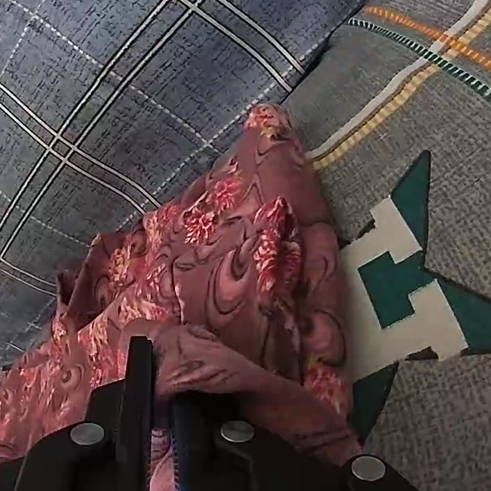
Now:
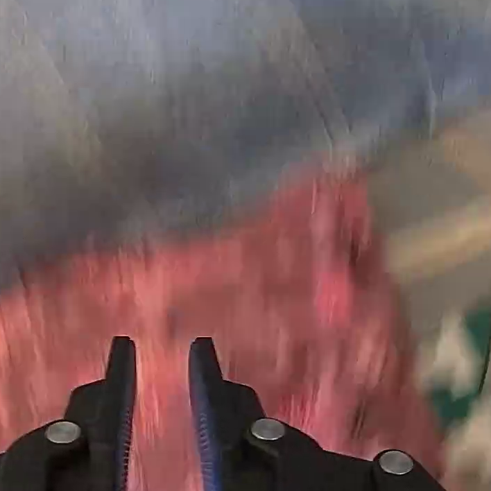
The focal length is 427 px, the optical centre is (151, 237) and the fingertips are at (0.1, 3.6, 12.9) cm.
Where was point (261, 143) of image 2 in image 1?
[213, 96]
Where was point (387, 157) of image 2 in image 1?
[319, 61]
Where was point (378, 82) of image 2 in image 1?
out of view
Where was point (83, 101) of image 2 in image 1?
[47, 116]
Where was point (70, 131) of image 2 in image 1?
[48, 145]
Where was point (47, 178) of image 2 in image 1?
[48, 191]
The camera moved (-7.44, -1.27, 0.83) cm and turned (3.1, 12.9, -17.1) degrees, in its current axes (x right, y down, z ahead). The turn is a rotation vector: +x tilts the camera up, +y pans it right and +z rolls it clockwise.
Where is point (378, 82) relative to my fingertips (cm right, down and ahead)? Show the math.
Same point in image 1: out of view, so can't triangulate
Depth ~ 23.9 cm
Right of the camera ~ 14.9 cm
Down from the camera ~ -10.2 cm
Offset = (right, down, depth) - fingertips = (14.9, -10.2, 23.9) - (0.1, 3.6, 12.9) = (14.8, -13.8, 11.0) cm
If I closed now, would that point be between the fingertips? no
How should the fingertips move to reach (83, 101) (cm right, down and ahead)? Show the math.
Same point in image 1: (47, 116)
Lens distortion: small
With the camera's turn undone = (47, 116) rotated by (-3.1, -12.9, 17.1) degrees = (-18, 91)
Shift in x = -18 - 83 = -101 px
Pixels from centre = -18 - 151 = -169 px
Depth = (focal length * move right - pixels from centre * move ahead) / shift = (427 * (-7.44) - (-169) * 0.83) / (-101) = (-3176.88 - (-140.27)) / (-101) = -3036.61 / (-101) = 30.1 cm
Right of the camera ~ -5.0 cm
Down from the camera ~ -10.0 cm
Offset = (right, down, depth) - fingertips = (-5.0, -10.0, 30.1) - (0.1, 3.6, 12.9) = (-5.1, -13.6, 17.2) cm
If I closed now, would that point be between the fingertips? no
